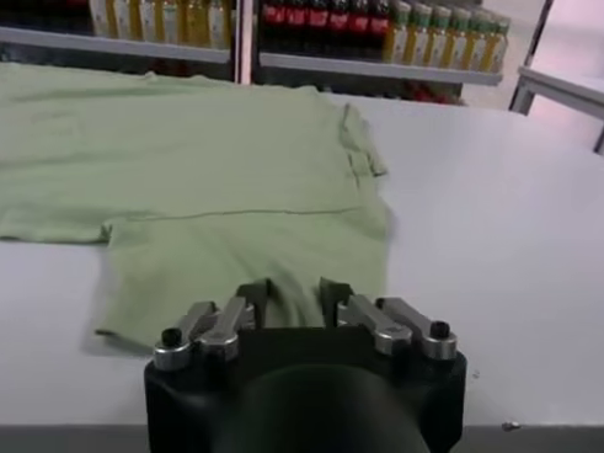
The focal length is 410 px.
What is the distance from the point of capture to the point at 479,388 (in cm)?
18.9

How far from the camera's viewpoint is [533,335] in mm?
222

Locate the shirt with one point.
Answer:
[156, 160]

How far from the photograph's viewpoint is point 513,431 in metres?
0.176

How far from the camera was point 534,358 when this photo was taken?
20.7cm

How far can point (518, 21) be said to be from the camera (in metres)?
1.412
